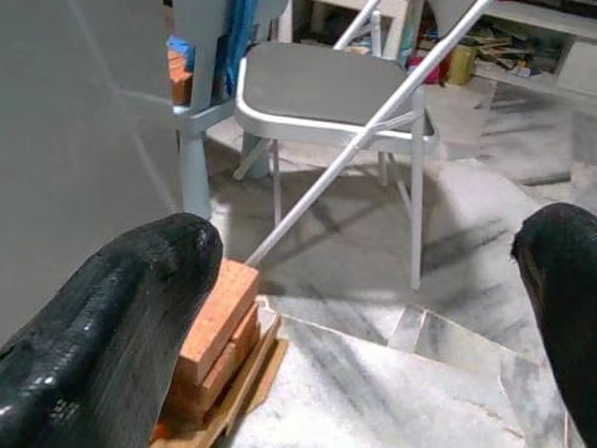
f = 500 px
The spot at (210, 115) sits 112 centimeters from the camera.
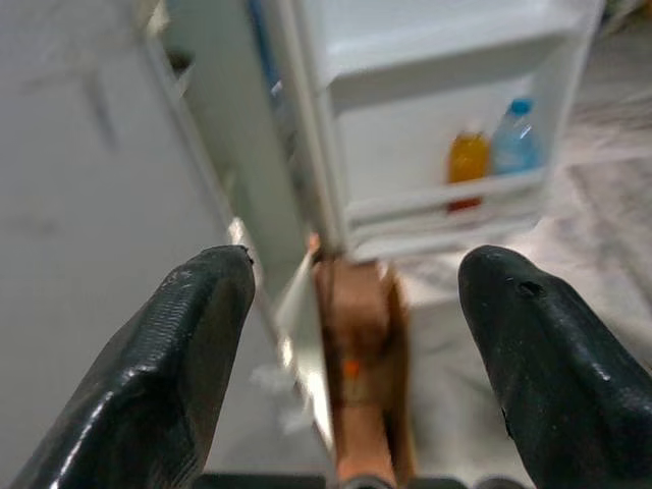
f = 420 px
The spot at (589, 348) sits 6 centimeters from the camera.
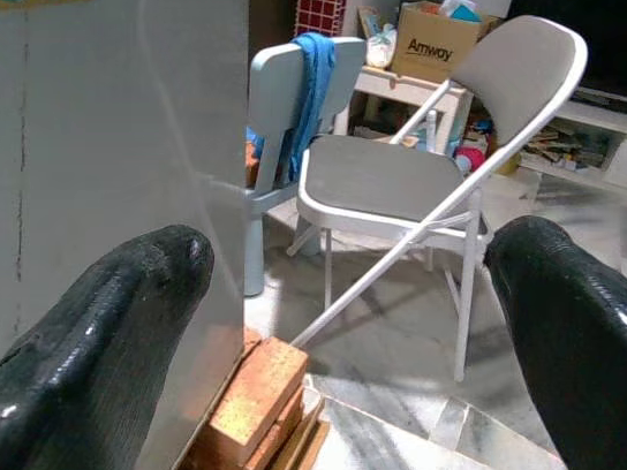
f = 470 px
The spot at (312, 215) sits 87 centimeters from the camera.
